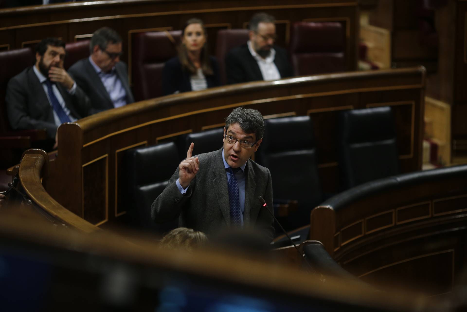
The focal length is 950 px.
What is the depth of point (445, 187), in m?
5.93
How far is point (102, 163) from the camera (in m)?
4.94
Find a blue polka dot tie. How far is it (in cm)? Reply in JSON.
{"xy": [234, 198], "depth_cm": 406.8}
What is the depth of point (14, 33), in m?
5.97
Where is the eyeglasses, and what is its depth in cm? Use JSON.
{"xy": [242, 142], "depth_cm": 400.9}
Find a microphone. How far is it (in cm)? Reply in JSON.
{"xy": [281, 228], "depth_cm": 381.8}
